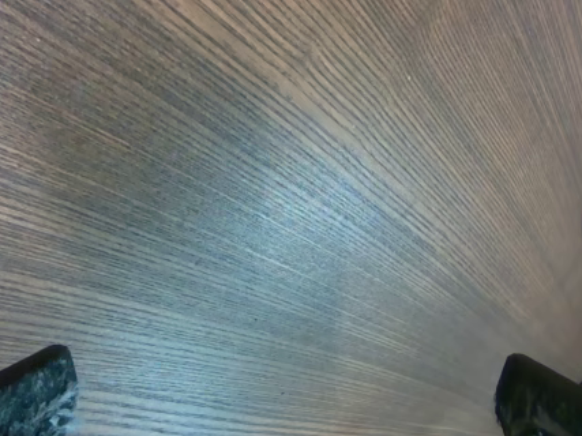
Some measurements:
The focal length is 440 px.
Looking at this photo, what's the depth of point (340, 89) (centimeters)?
16.7 cm.

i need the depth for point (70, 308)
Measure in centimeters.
14.5 cm.

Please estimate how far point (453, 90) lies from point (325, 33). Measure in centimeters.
8.1 cm.

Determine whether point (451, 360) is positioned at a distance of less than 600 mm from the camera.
Yes.

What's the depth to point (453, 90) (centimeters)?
20.4 cm.

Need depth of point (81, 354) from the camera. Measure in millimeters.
154 mm.

